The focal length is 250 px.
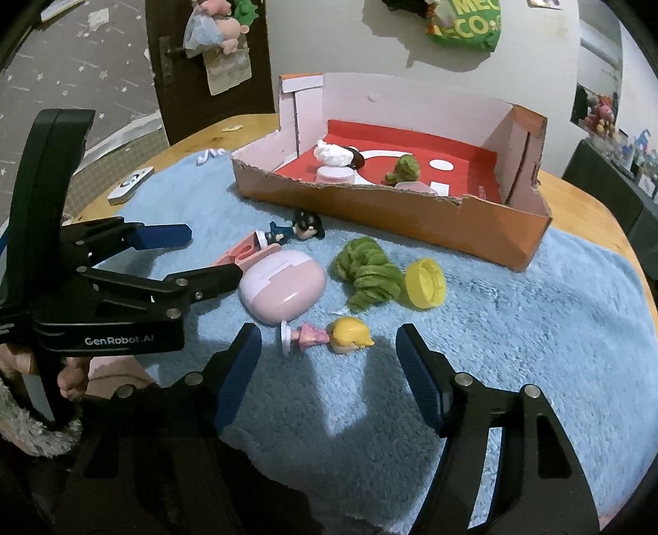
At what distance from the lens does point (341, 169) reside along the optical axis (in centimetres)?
24.7

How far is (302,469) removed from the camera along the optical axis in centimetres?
9.0

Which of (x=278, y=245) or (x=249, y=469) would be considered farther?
(x=278, y=245)

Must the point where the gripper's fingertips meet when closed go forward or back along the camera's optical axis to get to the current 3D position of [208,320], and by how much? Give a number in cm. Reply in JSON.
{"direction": "forward", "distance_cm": 2.4}

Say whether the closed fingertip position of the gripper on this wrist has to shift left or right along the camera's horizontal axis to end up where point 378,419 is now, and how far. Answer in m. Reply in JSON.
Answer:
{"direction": "right", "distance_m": 0.025}

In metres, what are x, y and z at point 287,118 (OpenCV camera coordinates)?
(-0.049, -0.179, 0.276)

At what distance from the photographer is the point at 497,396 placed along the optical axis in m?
0.064

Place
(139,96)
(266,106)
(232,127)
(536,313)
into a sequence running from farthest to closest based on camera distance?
(266,106) → (139,96) → (232,127) → (536,313)

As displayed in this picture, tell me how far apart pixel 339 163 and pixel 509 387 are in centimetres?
24.3

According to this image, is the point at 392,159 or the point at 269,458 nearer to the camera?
the point at 269,458

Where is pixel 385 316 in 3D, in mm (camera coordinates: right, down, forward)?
(36, 32, 149)

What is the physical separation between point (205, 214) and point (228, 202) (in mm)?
28

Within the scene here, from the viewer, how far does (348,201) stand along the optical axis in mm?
180

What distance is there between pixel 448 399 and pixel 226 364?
0.246 feet

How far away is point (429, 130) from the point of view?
29.9 centimetres

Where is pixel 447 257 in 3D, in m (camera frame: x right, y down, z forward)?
(0.092, -0.004, 0.179)

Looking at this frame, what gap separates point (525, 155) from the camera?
185 millimetres

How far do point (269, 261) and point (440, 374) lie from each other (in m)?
0.117

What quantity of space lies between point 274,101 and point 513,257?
1776mm

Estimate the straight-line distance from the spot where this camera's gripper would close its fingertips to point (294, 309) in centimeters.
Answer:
2.4

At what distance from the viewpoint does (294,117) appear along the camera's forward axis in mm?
287

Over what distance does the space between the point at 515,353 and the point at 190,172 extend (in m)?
0.427

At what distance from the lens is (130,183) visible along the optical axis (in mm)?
317

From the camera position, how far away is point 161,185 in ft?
0.978

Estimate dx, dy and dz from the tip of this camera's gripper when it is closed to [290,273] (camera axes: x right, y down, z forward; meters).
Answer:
(-0.022, -0.030, 0.017)

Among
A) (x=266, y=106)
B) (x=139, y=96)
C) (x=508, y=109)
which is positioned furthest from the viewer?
(x=266, y=106)

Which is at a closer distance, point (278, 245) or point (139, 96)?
point (278, 245)
